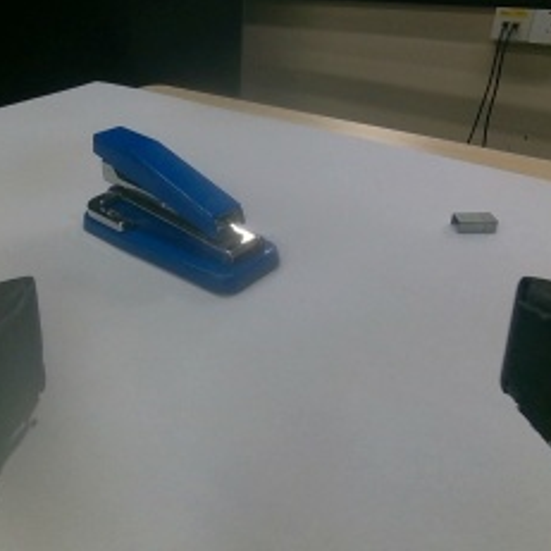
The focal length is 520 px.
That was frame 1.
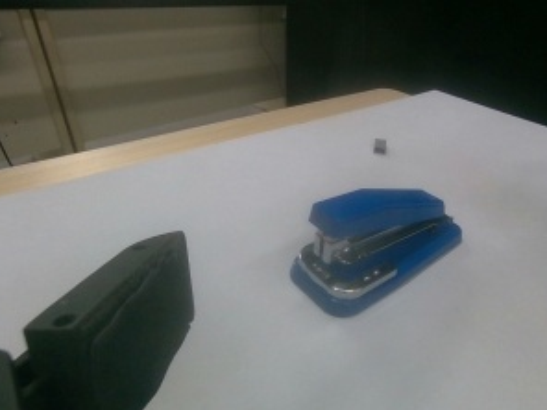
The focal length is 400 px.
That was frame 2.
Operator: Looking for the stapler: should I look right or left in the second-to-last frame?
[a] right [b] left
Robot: b
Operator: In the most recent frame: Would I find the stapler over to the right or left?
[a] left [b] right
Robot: b
